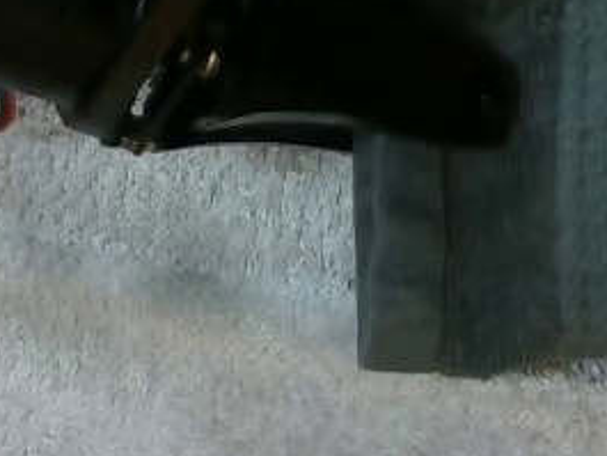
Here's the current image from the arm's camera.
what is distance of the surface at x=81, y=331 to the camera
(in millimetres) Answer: 409 mm
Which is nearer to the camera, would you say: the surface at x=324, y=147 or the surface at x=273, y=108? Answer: The surface at x=273, y=108
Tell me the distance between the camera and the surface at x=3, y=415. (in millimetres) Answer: 415 mm
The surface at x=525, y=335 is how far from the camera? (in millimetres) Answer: 347 mm
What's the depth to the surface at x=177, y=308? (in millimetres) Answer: 396 mm
